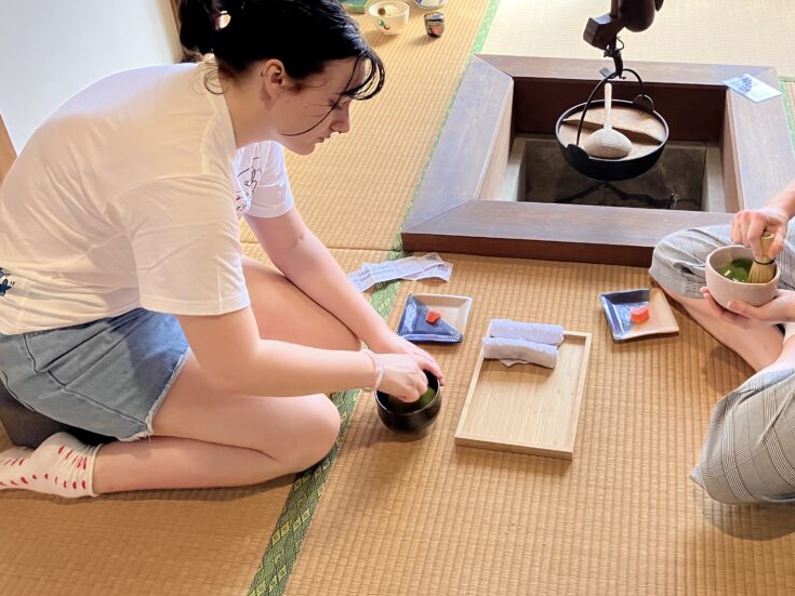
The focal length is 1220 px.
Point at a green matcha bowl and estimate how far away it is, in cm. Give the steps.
Position in the image: (730, 276)
Endpoints: (709, 257), (768, 301)
Size in the image = sqrt((768 - 709)^2 + (301 - 257)^2) = 74 px
Physical size: about 11.8 cm
Depth = focal length * physical size / size in the image = 1220 * 11.8 / 74 = 194.5 cm
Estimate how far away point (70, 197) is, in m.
1.732
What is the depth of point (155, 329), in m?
1.899
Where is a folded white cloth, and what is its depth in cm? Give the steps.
Position in the image: (520, 351)
Endpoints: (481, 345), (557, 356)
Size in the image = sqrt((557 - 481)^2 + (356 - 345)^2) = 77 px
Physical size: about 13.5 cm
Depth = focal length * physical size / size in the image = 1220 * 13.5 / 77 = 213.9 cm
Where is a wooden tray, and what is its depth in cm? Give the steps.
Position in the image: (527, 402)
Endpoints: (454, 440), (588, 362)
Size in the image = sqrt((588 - 454)^2 + (440 - 362)^2) = 155 px
Physical size: about 26.4 cm
Depth = focal length * physical size / size in the image = 1220 * 26.4 / 155 = 207.8 cm
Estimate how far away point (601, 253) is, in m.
2.360
